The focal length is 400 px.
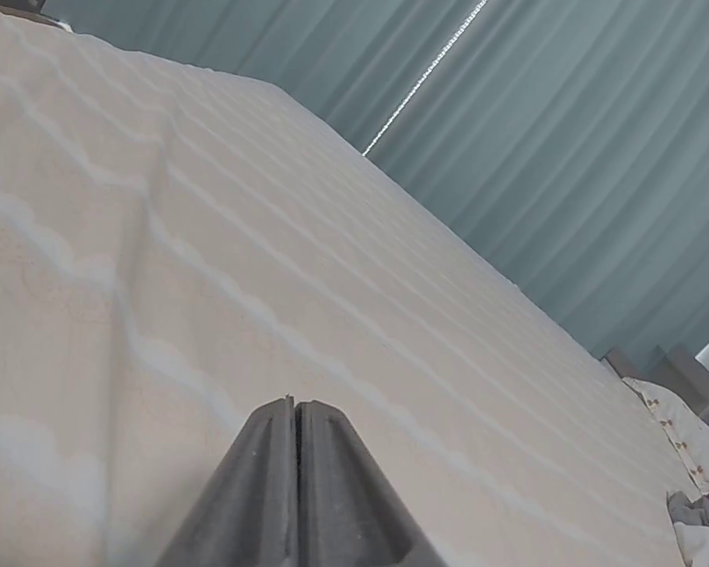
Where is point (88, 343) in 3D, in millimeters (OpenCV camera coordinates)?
(-101, 27, 137)

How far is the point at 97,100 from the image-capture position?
0.270 meters

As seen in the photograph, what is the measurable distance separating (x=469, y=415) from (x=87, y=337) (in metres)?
0.289

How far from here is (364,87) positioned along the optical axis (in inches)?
49.95

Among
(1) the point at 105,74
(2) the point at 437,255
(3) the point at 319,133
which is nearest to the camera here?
(1) the point at 105,74

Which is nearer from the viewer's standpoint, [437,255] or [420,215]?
[437,255]

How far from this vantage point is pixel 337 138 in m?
1.014

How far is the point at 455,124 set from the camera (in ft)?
4.229

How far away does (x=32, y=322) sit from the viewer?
0.403ft

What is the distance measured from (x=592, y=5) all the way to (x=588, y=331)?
3.960 ft

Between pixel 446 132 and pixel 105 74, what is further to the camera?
pixel 446 132

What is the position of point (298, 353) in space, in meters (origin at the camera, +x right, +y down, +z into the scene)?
(-0.032, 0.041, 0.236)

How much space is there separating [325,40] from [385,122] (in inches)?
14.12

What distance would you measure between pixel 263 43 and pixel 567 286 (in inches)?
57.00

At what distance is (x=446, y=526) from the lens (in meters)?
0.210

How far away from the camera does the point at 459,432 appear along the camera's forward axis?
0.976 feet

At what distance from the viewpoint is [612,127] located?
4.020 ft

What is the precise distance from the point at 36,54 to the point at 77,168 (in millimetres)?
175

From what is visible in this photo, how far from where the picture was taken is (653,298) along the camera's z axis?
145.9cm

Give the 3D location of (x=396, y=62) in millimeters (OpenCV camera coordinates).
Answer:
(156, -733, 1225)

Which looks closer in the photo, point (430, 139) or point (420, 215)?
point (420, 215)

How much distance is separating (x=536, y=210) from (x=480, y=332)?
101.9 cm

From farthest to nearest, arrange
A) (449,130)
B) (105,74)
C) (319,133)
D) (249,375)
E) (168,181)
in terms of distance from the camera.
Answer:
1. (449,130)
2. (319,133)
3. (105,74)
4. (168,181)
5. (249,375)
